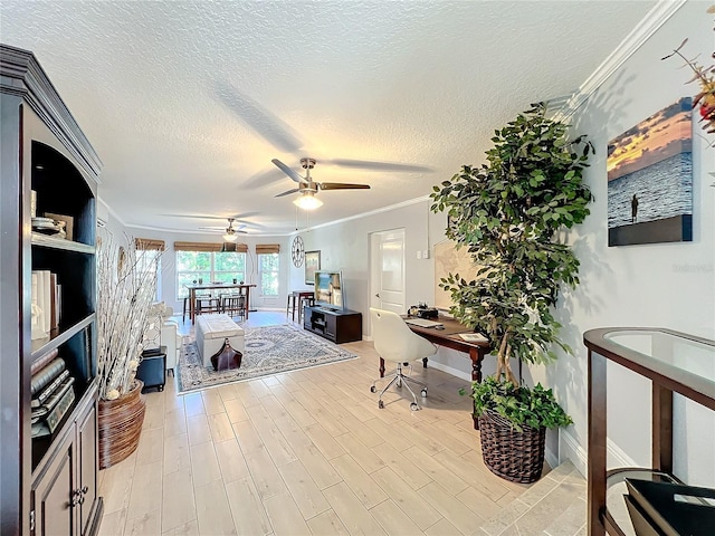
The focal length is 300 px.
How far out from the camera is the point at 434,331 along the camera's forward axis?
121 inches

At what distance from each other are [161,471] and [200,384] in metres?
1.53

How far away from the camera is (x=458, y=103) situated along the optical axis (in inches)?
75.7

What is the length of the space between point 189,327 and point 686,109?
25.7 feet

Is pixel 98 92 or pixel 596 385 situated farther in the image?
pixel 98 92

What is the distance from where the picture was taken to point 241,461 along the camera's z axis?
216 centimetres

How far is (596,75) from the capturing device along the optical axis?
162cm

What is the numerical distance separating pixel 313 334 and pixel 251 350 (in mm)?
1380

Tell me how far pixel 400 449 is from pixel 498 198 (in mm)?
1953

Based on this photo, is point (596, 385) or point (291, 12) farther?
point (291, 12)

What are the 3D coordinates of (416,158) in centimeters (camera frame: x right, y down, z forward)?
(55, -103, 283)

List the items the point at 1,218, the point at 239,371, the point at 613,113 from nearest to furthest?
the point at 1,218 → the point at 613,113 → the point at 239,371

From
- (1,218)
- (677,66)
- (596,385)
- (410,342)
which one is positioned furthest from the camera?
(410,342)

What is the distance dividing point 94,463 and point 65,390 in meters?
0.62

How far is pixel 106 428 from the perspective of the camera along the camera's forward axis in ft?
6.88

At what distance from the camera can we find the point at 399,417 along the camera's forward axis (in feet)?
9.15

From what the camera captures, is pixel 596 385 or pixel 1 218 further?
pixel 596 385

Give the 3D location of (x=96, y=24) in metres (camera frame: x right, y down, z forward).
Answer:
(-1.10, -1.03, 1.27)

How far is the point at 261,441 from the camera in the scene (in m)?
2.41

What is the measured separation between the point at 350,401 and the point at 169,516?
173 cm

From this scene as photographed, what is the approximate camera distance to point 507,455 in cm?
194

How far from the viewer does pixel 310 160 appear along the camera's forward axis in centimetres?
282

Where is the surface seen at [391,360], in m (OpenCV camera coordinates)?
(0.35, 0.94, 3.09)
